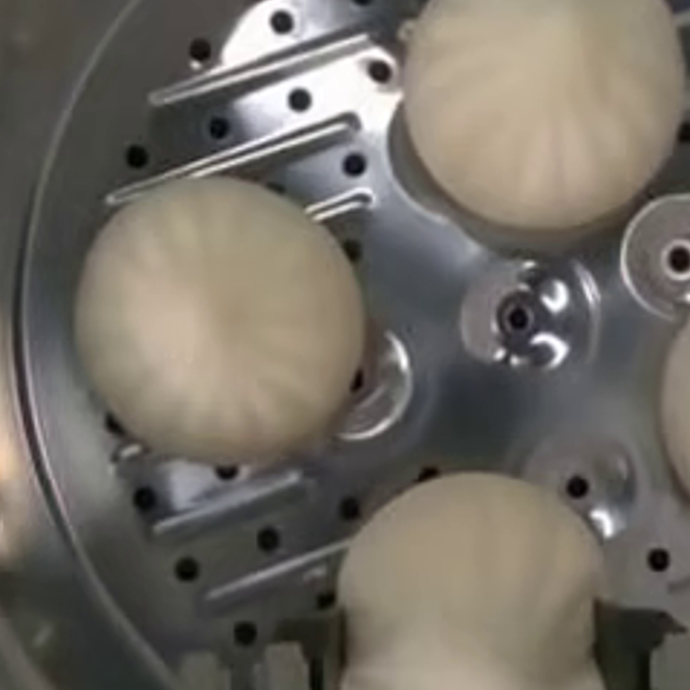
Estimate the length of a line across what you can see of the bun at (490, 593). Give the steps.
Real size ≈ 6.4 cm
Edge pixels: (339, 596), (599, 591)
Size in the image = √((599 - 339)² + (596 - 591)²) = 260 px
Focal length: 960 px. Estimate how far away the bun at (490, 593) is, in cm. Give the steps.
Depth = focal length · real size / size in the image = 960 · 6.4 / 260 = 23.6 cm
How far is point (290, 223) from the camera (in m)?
0.241
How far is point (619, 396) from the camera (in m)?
0.277
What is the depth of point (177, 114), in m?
0.271
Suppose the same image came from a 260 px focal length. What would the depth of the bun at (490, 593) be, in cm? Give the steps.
Depth = focal length · real size / size in the image = 260 · 6.4 / 260 = 6.4 cm
